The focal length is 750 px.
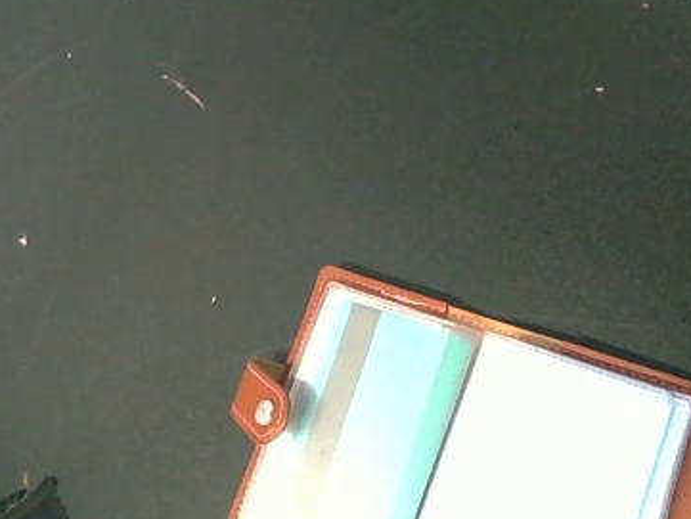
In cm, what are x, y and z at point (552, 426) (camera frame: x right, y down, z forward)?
(6.1, 4.9, 21.7)

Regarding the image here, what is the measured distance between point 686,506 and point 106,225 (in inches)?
11.64

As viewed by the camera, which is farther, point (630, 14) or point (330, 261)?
point (330, 261)

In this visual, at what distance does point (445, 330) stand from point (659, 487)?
8.3 cm

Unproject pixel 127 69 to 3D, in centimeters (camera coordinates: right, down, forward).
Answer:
(-11.6, -10.1, 41.1)

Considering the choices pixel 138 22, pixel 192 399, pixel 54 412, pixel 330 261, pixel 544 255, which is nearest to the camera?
pixel 544 255

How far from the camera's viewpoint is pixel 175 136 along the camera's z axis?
37.1cm

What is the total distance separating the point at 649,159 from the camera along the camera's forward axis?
9.04 inches

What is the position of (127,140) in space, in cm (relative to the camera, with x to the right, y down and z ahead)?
(-11.1, -6.1, 39.3)

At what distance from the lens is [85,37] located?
1.462 ft

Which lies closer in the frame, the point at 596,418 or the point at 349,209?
the point at 596,418

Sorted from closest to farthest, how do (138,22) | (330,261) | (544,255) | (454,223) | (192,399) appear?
(544,255) < (454,223) < (330,261) < (192,399) < (138,22)

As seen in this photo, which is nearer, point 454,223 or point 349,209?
point 454,223

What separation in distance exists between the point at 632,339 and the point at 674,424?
1.17 inches

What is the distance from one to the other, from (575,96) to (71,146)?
285 millimetres

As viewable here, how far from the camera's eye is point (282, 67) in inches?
13.37

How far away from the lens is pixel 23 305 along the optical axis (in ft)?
1.337

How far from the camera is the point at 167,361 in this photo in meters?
0.332

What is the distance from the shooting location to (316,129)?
0.317 m

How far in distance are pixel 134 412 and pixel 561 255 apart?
20.1 cm

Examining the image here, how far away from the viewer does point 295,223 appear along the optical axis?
31.0 centimetres

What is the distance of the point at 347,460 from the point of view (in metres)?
0.255

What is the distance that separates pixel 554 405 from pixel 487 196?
0.258ft
